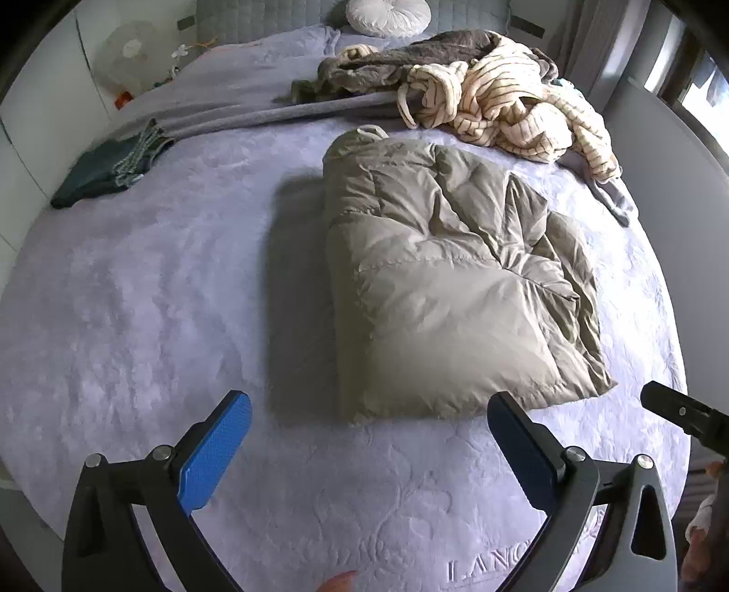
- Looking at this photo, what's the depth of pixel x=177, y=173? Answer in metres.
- Depth: 0.438 metres.
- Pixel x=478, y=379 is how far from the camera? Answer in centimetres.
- Somewhere near 18.5 centimetres.
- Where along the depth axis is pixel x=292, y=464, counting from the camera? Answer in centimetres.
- I'd estimate 24.0 centimetres.
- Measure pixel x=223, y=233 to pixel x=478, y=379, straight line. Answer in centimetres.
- Estimated: 37.1 centimetres.
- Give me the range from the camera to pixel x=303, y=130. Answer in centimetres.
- Approximately 50.3 centimetres.
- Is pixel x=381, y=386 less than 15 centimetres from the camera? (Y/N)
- N
